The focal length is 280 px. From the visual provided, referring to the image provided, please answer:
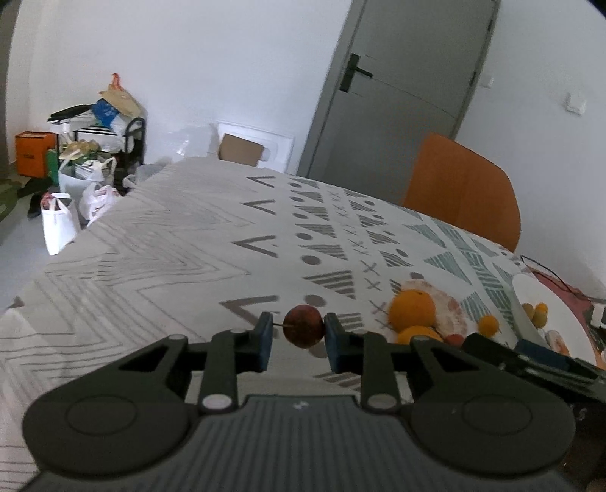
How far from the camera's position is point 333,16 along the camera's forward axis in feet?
3.728

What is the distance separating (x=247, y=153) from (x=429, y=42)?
51.65 inches

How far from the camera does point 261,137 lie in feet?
5.024

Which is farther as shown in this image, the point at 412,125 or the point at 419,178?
the point at 412,125

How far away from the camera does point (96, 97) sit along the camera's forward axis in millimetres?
1288

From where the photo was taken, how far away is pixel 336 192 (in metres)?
0.447

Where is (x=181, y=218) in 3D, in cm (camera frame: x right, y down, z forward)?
(-12.4, -3.6, 27.4)

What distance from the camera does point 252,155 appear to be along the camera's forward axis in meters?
1.554

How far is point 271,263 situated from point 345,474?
0.726 feet

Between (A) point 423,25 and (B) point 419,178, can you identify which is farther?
(A) point 423,25

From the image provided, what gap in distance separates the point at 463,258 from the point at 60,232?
149.6cm

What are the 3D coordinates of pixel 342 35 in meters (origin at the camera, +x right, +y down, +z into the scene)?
(0.229, -1.196, 1.194)

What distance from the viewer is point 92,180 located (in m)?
1.148

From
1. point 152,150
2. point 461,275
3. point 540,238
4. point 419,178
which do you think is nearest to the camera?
point 461,275

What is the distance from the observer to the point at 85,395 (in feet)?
0.161

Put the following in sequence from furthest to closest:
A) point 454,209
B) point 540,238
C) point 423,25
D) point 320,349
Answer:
1. point 423,25
2. point 540,238
3. point 454,209
4. point 320,349

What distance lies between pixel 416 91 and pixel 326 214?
149.9 cm

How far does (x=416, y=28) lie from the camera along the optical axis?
1138 mm

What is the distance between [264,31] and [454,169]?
126.5 centimetres

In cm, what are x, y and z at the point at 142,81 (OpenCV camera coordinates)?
(-96.7, -104.9, 128.8)

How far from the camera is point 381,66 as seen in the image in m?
1.298

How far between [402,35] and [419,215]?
4.625ft

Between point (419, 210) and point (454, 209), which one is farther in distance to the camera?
point (454, 209)
